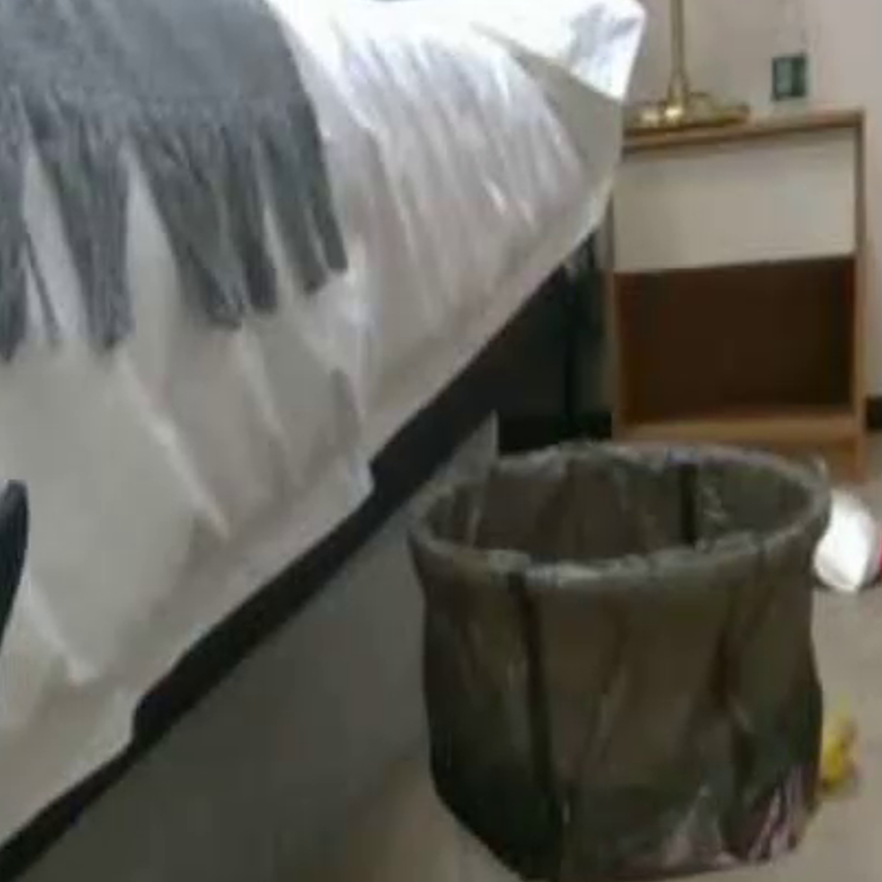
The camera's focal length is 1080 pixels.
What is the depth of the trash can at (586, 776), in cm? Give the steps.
True size ~ 20.9 cm
Edges: (433, 773), (813, 781)
Size in the image = sqrt((813 - 433)**2 + (781 - 773)**2) = 380 px
Distance = focal length * true size / size in the image = 1080 * 20.9 / 380 = 59.4 cm
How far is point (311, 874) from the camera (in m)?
0.864
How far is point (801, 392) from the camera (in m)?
1.808
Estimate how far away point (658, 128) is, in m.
1.662
